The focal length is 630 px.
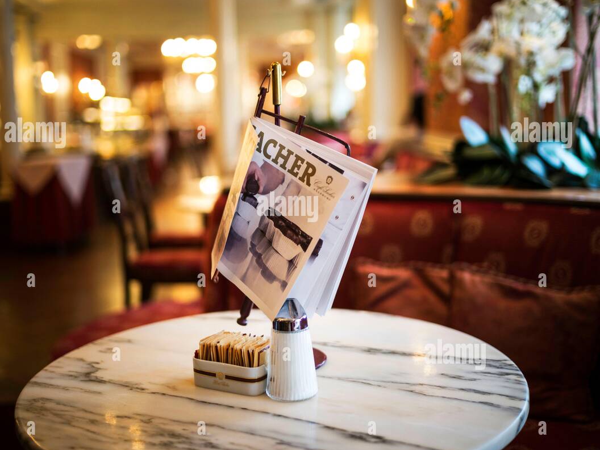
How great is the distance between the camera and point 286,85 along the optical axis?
21.9 meters

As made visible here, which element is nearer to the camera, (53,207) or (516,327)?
(516,327)

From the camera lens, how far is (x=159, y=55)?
23.4 m

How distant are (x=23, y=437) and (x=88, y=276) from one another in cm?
453

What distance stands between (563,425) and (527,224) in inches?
25.9

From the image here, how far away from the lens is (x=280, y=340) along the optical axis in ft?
3.63

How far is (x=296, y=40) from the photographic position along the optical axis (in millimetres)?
17130

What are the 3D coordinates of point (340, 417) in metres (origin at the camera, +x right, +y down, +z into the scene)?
(0.07, 0.32, 1.06)

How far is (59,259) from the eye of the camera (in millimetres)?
6076

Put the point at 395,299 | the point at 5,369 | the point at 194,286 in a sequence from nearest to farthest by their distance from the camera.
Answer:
the point at 395,299, the point at 5,369, the point at 194,286

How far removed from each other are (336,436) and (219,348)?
296mm

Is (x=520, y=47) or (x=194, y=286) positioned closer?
(x=520, y=47)

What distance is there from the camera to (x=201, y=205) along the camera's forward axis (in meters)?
3.46

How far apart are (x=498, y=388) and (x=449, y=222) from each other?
110 cm

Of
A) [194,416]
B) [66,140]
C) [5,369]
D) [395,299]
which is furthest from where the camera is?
[66,140]

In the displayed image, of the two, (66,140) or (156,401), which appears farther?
(66,140)

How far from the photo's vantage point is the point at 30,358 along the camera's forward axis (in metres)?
3.38

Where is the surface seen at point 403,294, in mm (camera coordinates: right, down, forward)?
(340, 227, 2083)

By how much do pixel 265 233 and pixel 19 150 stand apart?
25.0 feet

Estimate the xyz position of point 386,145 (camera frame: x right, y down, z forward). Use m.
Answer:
(0.83, -0.76, 6.07)

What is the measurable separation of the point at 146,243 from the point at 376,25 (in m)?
4.41

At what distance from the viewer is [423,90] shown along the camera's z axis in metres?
7.47

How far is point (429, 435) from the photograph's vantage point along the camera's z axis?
1.01 meters
